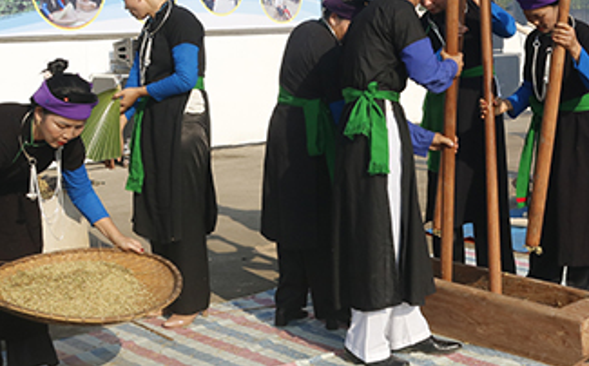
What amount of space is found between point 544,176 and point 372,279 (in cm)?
92

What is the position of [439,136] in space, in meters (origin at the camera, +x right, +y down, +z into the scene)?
(0.65, -0.21, 4.41)

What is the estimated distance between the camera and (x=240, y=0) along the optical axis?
1321 cm

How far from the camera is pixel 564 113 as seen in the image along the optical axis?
4.59m

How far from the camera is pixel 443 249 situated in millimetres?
4696

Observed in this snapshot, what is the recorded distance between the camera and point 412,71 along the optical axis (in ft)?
13.6

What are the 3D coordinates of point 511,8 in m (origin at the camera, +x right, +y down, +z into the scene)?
(9.88, -7.94, 43.96)

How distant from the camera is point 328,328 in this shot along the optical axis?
4825mm

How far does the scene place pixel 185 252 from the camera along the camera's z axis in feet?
16.4

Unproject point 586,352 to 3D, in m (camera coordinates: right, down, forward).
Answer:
(1.18, 0.69, 3.99)

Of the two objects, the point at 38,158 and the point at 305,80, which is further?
the point at 305,80

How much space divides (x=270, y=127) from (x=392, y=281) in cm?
118

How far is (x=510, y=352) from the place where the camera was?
4295 millimetres

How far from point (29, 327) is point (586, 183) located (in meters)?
2.52

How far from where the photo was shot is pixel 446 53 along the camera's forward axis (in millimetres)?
4246

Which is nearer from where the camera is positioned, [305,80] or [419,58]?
[419,58]

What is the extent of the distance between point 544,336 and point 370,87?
1275 mm

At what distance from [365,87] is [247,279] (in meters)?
2.11

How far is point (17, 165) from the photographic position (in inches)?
157

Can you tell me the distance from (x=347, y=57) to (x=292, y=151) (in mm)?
798
